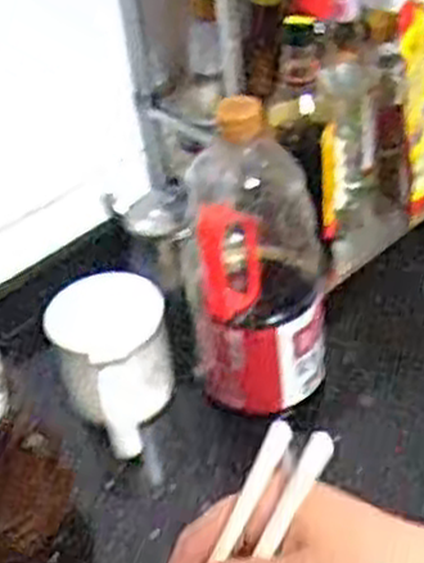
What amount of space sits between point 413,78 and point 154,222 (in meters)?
0.31

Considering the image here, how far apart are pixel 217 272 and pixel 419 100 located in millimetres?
397

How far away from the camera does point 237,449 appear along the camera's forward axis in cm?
95.8

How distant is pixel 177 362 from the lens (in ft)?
3.10

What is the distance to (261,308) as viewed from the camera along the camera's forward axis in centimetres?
78.6

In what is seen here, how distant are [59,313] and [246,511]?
464mm

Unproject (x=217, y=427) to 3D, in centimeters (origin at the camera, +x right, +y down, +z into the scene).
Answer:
(0.6, 14.6, 95.9)

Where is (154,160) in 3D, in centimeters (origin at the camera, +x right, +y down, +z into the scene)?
(-5.9, -12.4, 100.4)

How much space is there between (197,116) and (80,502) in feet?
1.30

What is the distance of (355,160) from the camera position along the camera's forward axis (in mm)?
1038

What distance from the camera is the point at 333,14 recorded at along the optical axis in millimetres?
958

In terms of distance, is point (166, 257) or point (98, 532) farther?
point (166, 257)

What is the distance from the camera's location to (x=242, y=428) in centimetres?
95.9

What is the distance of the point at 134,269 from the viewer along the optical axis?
35.56 inches

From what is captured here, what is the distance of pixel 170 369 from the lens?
0.92 metres

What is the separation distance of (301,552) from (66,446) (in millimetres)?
483

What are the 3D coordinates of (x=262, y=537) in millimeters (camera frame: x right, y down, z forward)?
(21, 106, 393)

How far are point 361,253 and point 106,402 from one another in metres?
0.35

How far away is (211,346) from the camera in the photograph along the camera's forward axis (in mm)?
814
